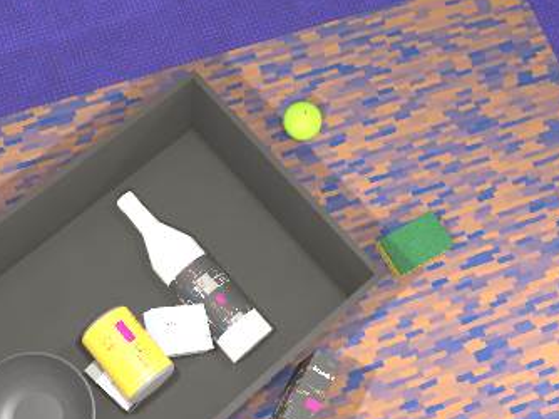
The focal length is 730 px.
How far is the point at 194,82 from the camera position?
41.62 inches

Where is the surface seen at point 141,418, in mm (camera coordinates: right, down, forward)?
(-204, 308, 1050)

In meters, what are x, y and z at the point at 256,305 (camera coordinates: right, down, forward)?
(-0.035, 0.150, 1.125)

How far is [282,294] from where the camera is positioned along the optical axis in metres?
1.14

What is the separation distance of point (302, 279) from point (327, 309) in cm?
6.1

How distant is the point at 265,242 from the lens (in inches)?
45.67

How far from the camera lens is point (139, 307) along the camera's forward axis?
3.615 ft

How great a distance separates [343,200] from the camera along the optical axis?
3.945 ft

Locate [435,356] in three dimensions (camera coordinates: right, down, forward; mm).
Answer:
(242, 228, 1138)

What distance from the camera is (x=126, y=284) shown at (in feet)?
3.64

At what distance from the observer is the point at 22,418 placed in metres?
1.02

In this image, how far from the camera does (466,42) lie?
4.349 ft

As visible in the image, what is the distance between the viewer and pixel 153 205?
1.16m
